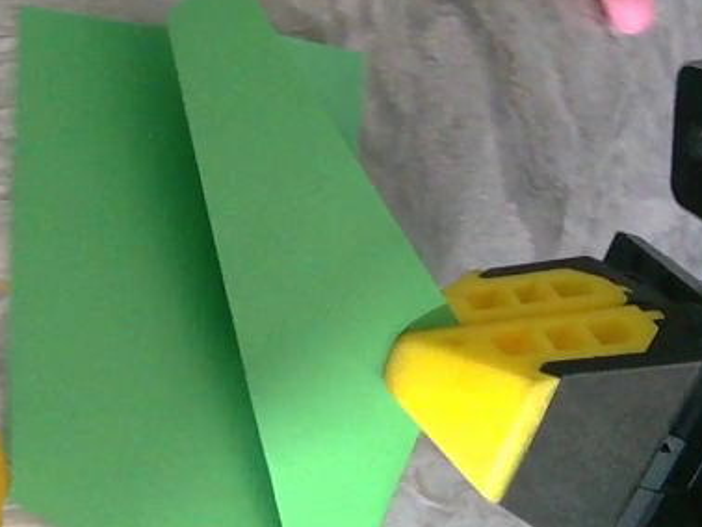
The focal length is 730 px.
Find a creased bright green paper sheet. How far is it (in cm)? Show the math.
Location: (207, 301)
Endpoints: (14, 294), (437, 307)
Apparent size = √((437 - 14)² + (307 - 294)²) = 423 px
Real size ≈ 9.3 cm
Depth = focal length × real size / apparent size = 730 × 9.3 / 423 = 16.0 cm
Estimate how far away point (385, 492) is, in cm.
19.2
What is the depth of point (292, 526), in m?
0.187
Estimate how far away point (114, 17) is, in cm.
15.2
